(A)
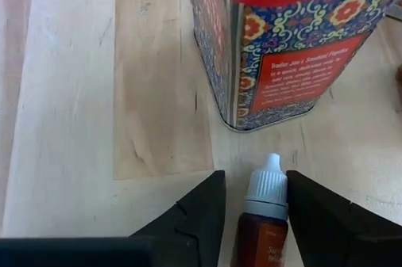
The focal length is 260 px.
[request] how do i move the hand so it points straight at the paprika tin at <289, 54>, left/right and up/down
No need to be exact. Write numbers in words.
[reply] zero centimetres right, then five centimetres up
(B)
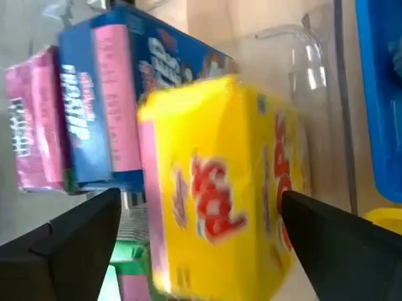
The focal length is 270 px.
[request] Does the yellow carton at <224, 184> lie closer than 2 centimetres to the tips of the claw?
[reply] nope
